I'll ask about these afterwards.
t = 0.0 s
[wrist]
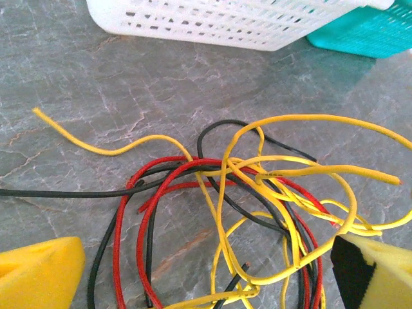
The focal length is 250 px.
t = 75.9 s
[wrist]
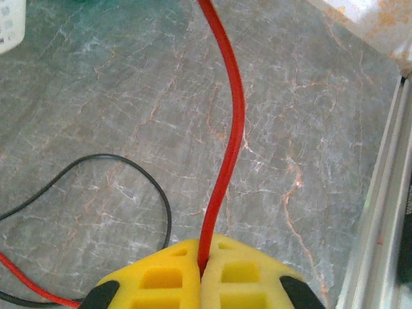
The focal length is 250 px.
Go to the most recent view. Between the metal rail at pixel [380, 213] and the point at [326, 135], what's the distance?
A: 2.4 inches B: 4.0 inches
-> B
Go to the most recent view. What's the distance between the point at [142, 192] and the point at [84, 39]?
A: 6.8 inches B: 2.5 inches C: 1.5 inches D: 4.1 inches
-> A
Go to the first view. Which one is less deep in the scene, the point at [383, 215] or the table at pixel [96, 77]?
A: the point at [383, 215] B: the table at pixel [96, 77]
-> B
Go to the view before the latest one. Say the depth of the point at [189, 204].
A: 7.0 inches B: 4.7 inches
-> A
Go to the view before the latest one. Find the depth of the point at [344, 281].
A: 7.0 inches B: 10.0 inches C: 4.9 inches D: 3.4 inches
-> D
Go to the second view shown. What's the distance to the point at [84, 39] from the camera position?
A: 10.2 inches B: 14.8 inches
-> A
